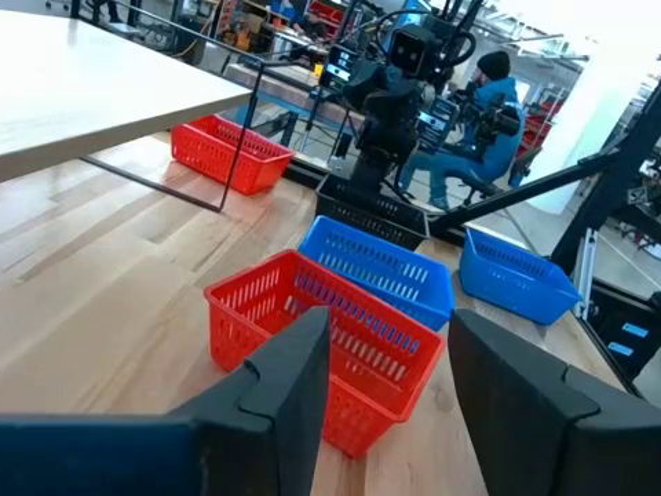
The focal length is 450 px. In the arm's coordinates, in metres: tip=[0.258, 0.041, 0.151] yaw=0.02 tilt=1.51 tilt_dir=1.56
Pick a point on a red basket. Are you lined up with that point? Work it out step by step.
Red basket: pixel (386, 346)
Where the gripper would land if lowered vertically: below the picture
Error right in the picture: about 0.068 m
Error up in the picture: about 0.211 m
Picture right, in the arm's axes = (cos(yaw), sin(yaw)) = (cos(0.02), sin(0.02)) = (1.000, 0.020)
Picture up, in the arm's axes = (-sin(yaw), cos(yaw)) = (-0.020, 1.000)
Move = error right * picture right + error up * picture up = 0.068 * (1.000, 0.020) + 0.211 * (-0.020, 1.000) = (0.064, 0.212) m
Target = tip + move = (0.258, 0.041) + (0.064, 0.212) = (0.322, 0.253) m
Length of the move = sqrt(0.064^2 + 0.212^2) = 0.221 m
Lined up (within 0.02 m)? 0.221 >= 0.02, so no
